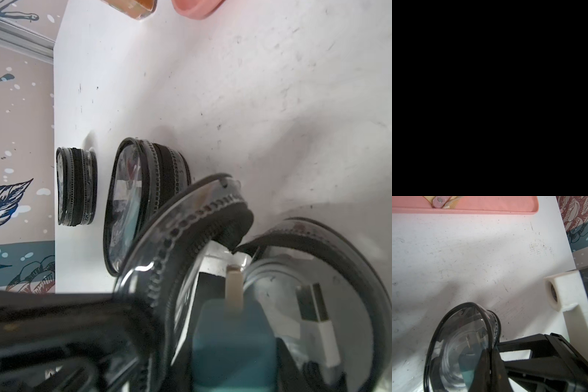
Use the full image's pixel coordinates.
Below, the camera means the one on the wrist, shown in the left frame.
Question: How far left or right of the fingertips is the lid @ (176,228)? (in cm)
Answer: left 1.6 cm

